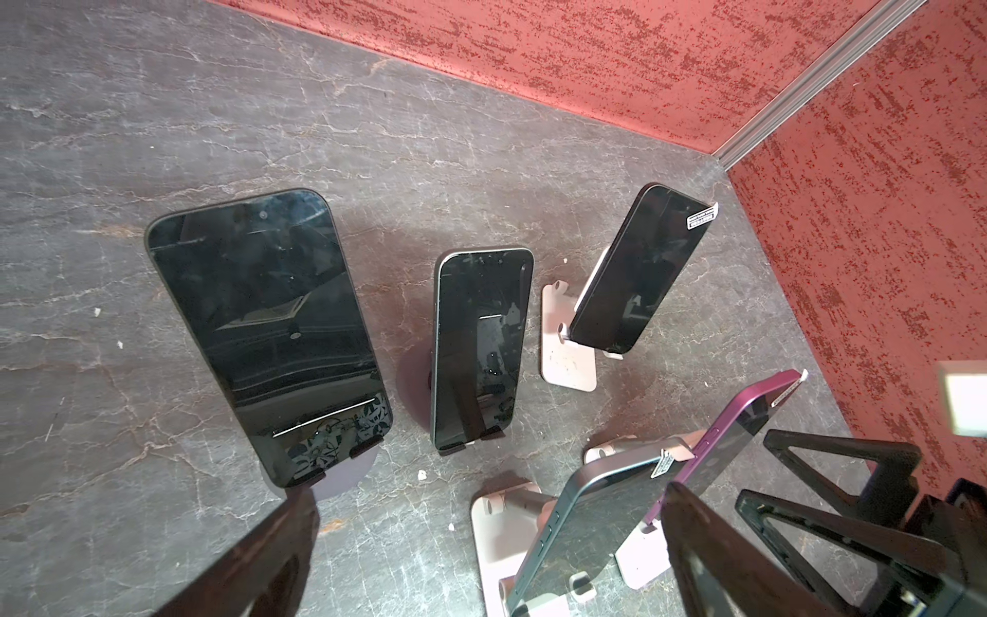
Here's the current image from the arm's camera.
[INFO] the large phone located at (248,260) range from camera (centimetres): 16
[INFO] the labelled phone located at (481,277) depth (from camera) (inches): 9
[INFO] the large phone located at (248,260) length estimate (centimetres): 15
